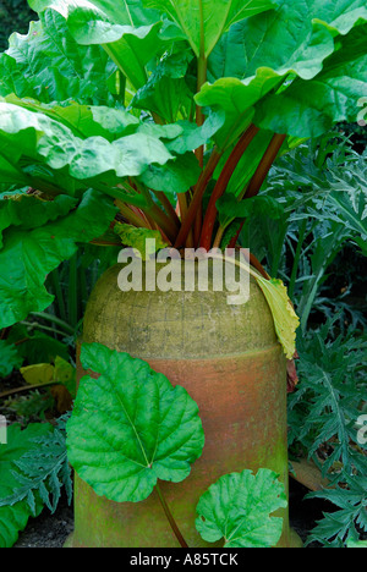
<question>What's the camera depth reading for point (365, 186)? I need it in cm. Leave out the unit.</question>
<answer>160</answer>
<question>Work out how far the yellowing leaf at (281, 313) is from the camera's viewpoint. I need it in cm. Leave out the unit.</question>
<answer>151</answer>
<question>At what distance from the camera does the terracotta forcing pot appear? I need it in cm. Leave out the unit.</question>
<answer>144</answer>
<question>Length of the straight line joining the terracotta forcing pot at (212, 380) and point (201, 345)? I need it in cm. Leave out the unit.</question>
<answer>6</answer>
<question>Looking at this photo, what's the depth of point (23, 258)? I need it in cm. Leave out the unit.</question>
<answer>139</answer>
